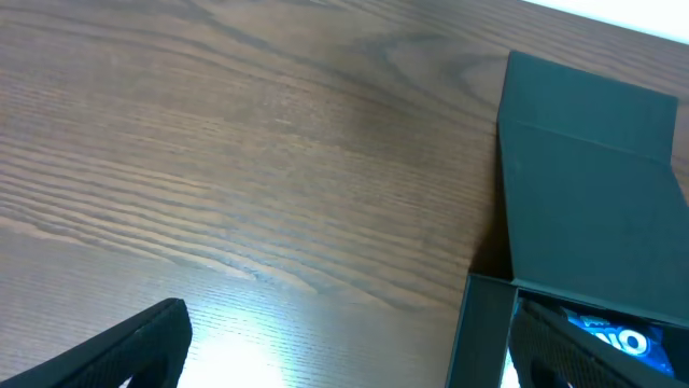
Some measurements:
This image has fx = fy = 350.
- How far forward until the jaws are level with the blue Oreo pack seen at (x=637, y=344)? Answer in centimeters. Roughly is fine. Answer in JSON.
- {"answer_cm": 15}
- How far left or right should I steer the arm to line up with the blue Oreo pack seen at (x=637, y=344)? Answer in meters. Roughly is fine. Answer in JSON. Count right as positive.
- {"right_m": 0.26}
